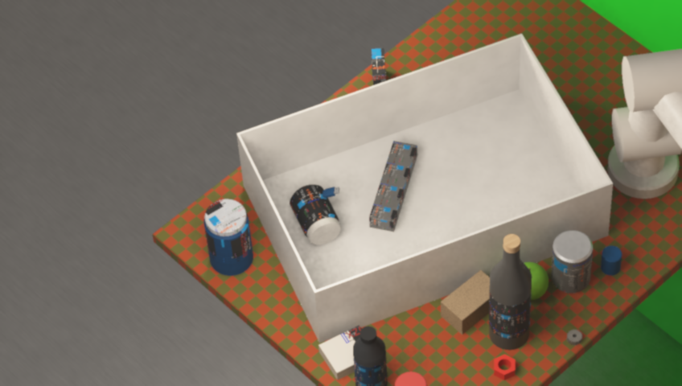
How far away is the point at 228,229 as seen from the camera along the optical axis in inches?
166.19

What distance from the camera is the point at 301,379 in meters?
5.273

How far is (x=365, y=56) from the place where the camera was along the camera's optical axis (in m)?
5.838

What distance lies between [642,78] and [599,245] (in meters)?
0.396

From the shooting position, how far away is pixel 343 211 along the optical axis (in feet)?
14.467

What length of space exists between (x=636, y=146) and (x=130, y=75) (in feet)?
6.276

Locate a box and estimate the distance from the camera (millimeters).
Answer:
(393, 186), 4398 millimeters

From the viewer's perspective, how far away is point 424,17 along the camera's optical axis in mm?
5908

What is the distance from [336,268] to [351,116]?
1.010ft

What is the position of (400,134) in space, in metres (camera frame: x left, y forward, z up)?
(-0.118, 4.515, 0.116)

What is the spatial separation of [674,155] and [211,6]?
6.181ft

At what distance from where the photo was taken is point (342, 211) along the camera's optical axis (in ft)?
14.472

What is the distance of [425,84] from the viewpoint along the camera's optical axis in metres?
4.435

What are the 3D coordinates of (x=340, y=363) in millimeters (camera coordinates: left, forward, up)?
(1, 4178, -316)

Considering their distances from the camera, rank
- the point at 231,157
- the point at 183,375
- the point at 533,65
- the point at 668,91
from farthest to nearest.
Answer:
the point at 231,157
the point at 183,375
the point at 533,65
the point at 668,91

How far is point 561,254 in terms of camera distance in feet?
13.775

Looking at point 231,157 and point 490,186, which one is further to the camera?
point 231,157

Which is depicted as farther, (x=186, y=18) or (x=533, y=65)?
(x=186, y=18)
